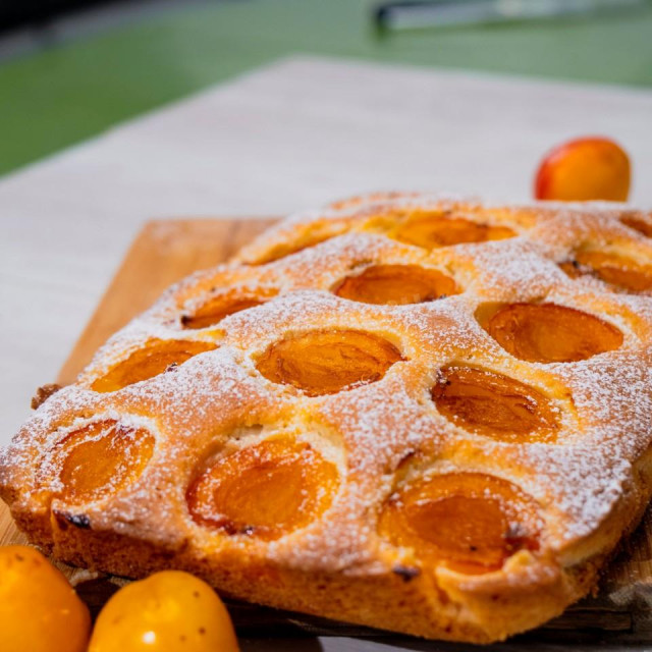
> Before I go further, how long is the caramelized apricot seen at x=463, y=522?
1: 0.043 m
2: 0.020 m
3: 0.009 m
1
